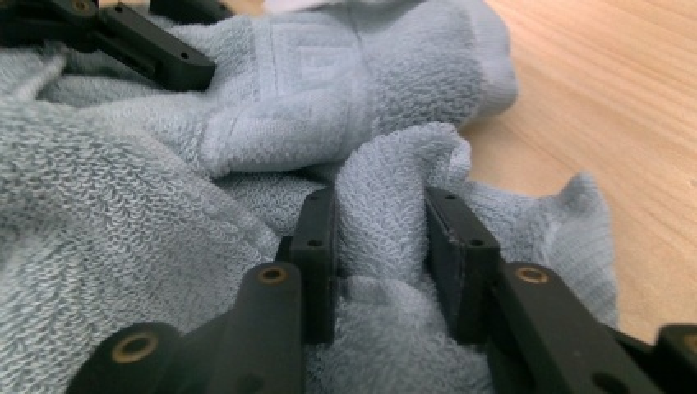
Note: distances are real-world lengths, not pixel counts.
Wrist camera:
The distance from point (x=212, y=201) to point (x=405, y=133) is 6.1 cm.
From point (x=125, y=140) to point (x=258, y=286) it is 5.6 cm.
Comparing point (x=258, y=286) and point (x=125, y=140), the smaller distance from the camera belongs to point (x=258, y=286).
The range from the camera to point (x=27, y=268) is 8.1 cm.
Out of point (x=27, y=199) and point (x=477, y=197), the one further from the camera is point (x=477, y=197).
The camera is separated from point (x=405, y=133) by 11.2 cm.
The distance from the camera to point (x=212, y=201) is 9.9 cm.
